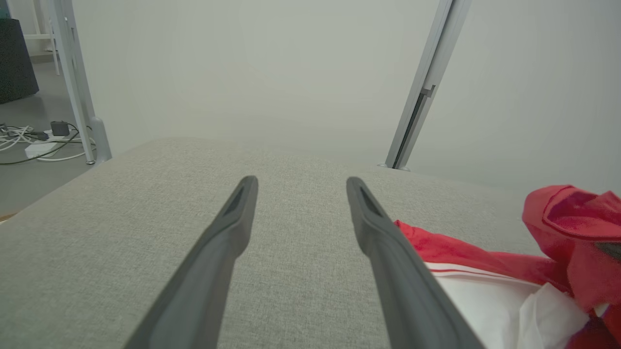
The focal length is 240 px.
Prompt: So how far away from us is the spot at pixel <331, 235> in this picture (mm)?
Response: Depth: 269 millimetres.

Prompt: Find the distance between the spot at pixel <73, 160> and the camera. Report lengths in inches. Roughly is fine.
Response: 41 inches.

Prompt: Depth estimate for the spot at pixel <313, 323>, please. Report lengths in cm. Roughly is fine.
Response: Looks like 19 centimetres.

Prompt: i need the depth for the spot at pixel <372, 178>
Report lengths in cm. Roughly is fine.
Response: 41 centimetres, roughly.

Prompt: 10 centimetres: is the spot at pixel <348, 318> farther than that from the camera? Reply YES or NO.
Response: YES

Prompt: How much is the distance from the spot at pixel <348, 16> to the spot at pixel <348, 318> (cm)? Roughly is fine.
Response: Looks like 66 centimetres.

